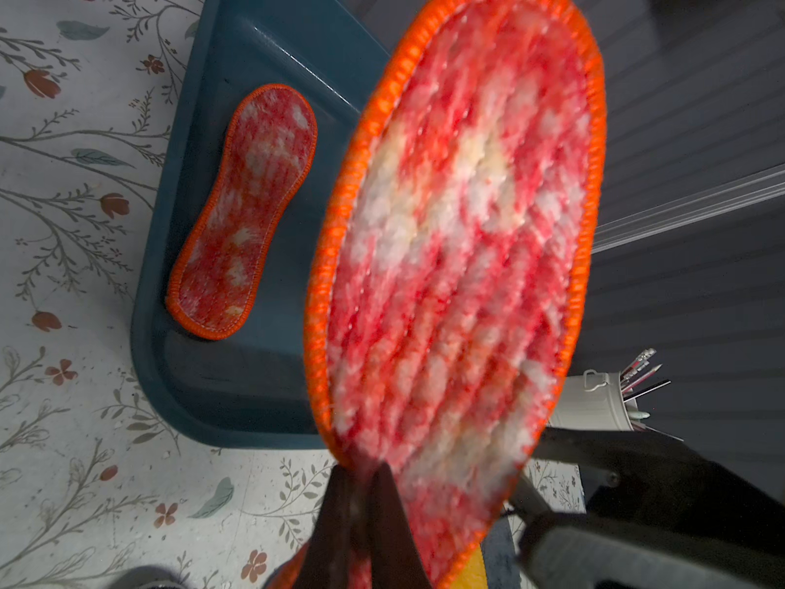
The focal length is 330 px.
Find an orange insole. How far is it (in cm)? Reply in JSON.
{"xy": [268, 152], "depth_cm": 27.6}
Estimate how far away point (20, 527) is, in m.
0.15
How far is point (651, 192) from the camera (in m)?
0.59
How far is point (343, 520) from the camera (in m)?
0.07
